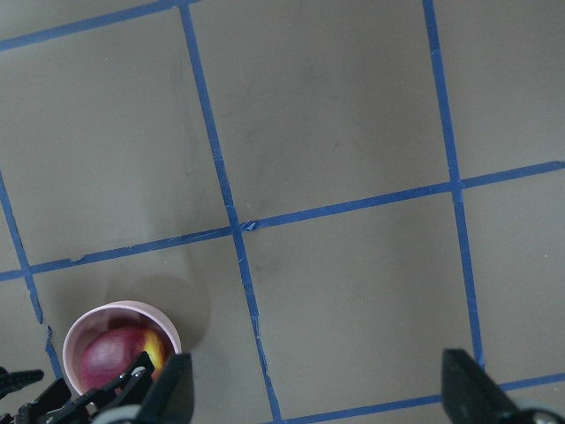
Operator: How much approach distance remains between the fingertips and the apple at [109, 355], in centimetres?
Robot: about 23.9 centimetres
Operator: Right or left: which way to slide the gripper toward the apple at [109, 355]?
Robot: left
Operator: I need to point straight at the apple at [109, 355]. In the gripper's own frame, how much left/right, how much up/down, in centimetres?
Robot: left by 19.0 centimetres and down by 11.1 centimetres
